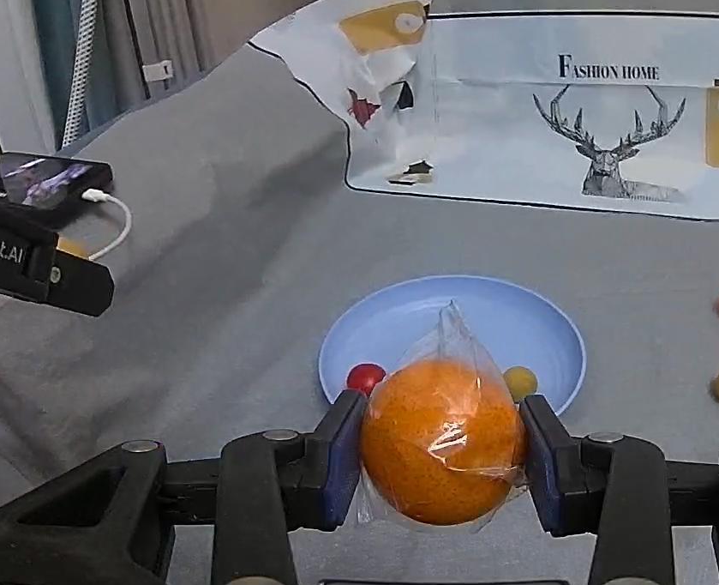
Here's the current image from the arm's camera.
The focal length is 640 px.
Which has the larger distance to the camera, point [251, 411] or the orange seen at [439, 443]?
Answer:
point [251, 411]
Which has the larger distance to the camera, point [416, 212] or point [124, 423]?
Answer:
point [416, 212]
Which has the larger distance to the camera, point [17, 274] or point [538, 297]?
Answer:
point [538, 297]
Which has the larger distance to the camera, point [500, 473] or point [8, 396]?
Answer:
point [8, 396]
